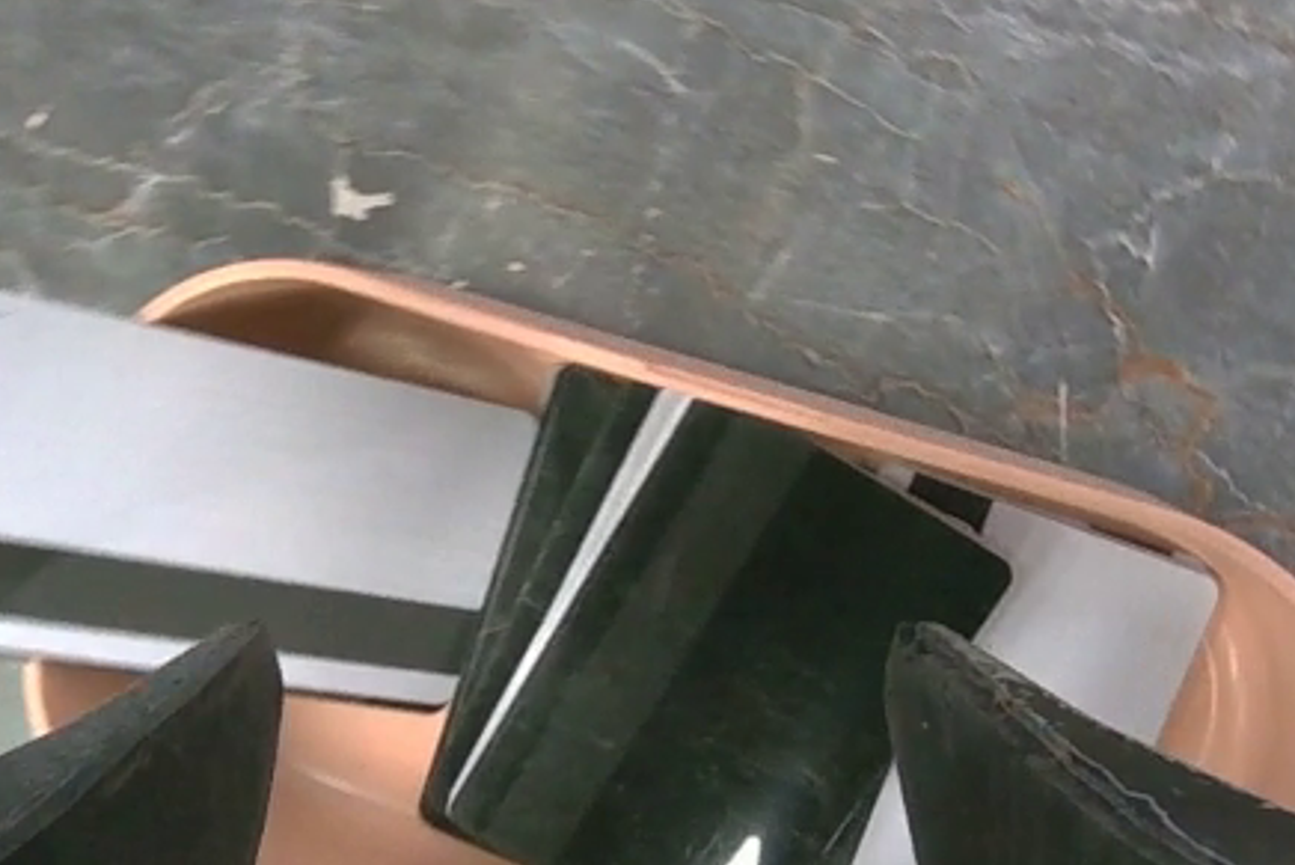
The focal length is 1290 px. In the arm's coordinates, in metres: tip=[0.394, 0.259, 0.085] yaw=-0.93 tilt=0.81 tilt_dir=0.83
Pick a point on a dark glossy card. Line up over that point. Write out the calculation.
Dark glossy card: pixel (675, 756)
Where the gripper would land: (652, 580)
Error right in the picture ≈ 0.004 m
Error up in the picture ≈ -0.028 m
Picture right, in the arm's axes = (cos(yaw), sin(yaw)) = (cos(-0.93), sin(-0.93)) = (0.598, -0.802)
Picture up, in the arm's axes = (-sin(yaw), cos(yaw)) = (0.802, 0.598)
Move = error right * picture right + error up * picture up = 0.004 * (0.598, -0.802) + (-0.028) * (0.802, 0.598) = (-0.020, -0.020) m
New position = tip + move = (0.394, 0.259) + (-0.020, -0.020) = (0.374, 0.239) m
Length of the move = sqrt((-0.020)^2 + (-0.020)^2) = 0.028 m
Lined up to begin with (within 0.02 m)? 0.028 >= 0.02, so no
